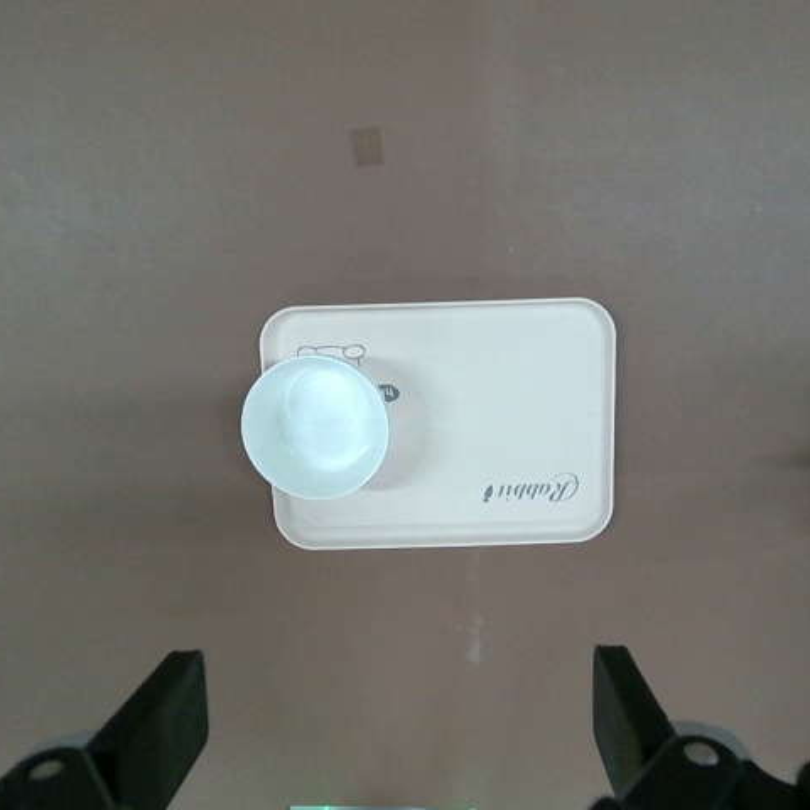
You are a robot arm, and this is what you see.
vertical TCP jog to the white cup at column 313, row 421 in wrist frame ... Up 1.9 centimetres.
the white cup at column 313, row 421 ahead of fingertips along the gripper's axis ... 40.7 centimetres.
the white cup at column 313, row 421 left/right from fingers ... Left 10.4 centimetres.
